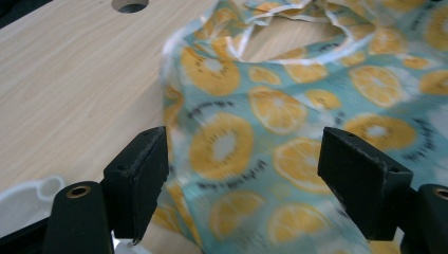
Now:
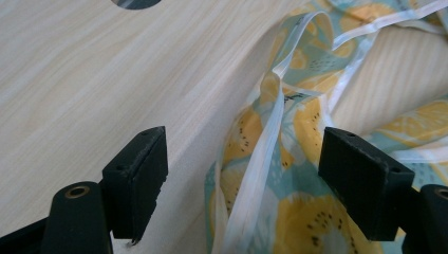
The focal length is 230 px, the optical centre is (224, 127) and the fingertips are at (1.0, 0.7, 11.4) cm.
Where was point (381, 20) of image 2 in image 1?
[275, 9]
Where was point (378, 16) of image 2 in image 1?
[272, 7]
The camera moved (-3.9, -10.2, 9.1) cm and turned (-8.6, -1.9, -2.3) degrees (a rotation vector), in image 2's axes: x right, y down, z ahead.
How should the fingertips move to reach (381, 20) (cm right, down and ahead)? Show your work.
Match in image 1: (275, 9)
Lens distortion: small
Without the rotation = (275, 9) rotated by (8.6, 1.9, 2.3) degrees = (294, -37)
Shift in x = 294 - 381 = -87 px
Pixels from centre = 294 - 224 = 70 px
Depth = (focal length * move right - pixels from centre * move ahead) / shift = (230 * (-3.9) - 70 * 9.1) / (-87) = (-897 - 637) / (-87) = -1534 / (-87) = 17.6 cm
Right of the camera ≈ 12.2 cm
Down from the camera ≈ -8.2 cm
Offset = (right, down, depth) - fingertips = (12.2, -8.2, 17.6) - (1.0, 0.7, 11.4) = (11.2, -8.9, 6.2) cm
Between the fingers? no
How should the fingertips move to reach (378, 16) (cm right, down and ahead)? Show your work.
Match in image 1: (272, 7)
Lens distortion: small
Without the rotation = (272, 7) rotated by (8.6, 1.9, 2.3) degrees = (291, -40)
Shift in x = 291 - 378 = -87 px
Pixels from centre = 291 - 224 = 67 px
Depth = (focal length * move right - pixels from centre * move ahead) / shift = (230 * (-3.9) - 67 * 9.1) / (-87) = (-897 - 609.7) / (-87) = -1506.7 / (-87) = 17.3 cm
Right of the camera ≈ 11.7 cm
Down from the camera ≈ -8.5 cm
Offset = (right, down, depth) - fingertips = (11.7, -8.5, 17.3) - (1.0, 0.7, 11.4) = (10.7, -9.2, 5.9) cm
Between the fingers? no
